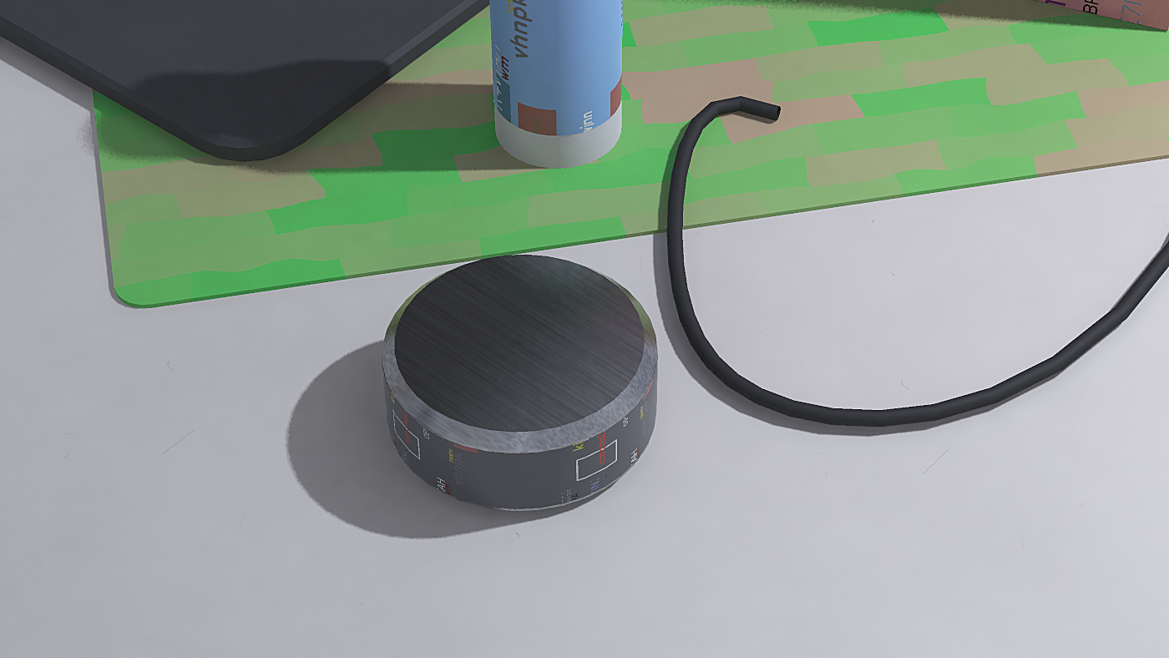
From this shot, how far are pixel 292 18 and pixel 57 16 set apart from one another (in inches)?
3.42

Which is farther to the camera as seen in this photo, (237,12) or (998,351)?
(237,12)

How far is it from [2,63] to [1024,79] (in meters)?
0.374

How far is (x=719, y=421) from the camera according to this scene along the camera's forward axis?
2.634 ft

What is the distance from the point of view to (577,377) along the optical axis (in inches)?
30.26

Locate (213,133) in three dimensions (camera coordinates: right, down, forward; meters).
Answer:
(-0.130, -0.068, 0.886)

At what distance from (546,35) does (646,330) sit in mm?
120

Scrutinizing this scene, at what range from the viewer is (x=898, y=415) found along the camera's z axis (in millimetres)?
795

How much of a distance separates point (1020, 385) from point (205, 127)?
0.974 ft

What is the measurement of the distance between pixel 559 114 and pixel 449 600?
19.6cm

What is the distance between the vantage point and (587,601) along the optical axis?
2.466 ft

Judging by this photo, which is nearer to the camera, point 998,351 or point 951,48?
point 998,351

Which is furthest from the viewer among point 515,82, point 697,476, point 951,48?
point 951,48

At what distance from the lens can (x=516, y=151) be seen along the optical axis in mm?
888

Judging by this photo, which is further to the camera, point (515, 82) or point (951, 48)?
point (951, 48)

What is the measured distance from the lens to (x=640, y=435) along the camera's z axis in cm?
77.9

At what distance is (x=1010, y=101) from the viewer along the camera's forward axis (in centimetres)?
91.1

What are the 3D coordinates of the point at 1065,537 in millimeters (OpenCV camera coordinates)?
(145, 63, 768)

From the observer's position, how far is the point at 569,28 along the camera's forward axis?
0.844 m

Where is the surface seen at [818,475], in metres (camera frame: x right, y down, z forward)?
(0.073, 0.045, 0.786)

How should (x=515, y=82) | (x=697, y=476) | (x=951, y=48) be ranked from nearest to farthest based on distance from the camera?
(x=697, y=476), (x=515, y=82), (x=951, y=48)

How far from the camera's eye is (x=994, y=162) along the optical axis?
887mm

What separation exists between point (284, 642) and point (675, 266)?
0.192 metres
